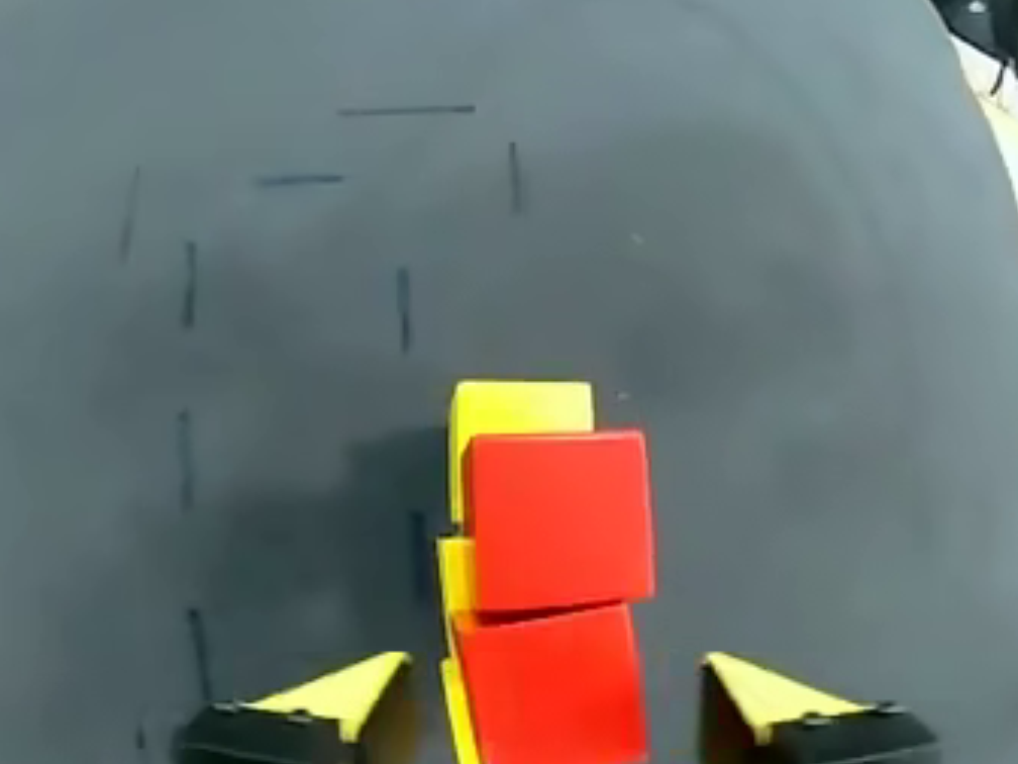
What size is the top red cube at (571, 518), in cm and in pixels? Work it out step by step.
Physical span ≈ 3.2 cm
Edge pixels: (467, 525), (649, 514)
Span in the image = sqrt((649 - 467)^2 + (525 - 514)^2) = 182 px
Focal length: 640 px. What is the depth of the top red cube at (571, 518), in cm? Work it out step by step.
Depth = focal length * physical span / span in the image = 640 * 3.2 / 182 = 11.3 cm
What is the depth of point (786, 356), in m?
0.261
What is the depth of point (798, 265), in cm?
27.2
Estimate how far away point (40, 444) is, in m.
0.187
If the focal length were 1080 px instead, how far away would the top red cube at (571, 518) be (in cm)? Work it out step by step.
Depth = focal length * physical span / span in the image = 1080 * 3.2 / 182 = 19.0 cm
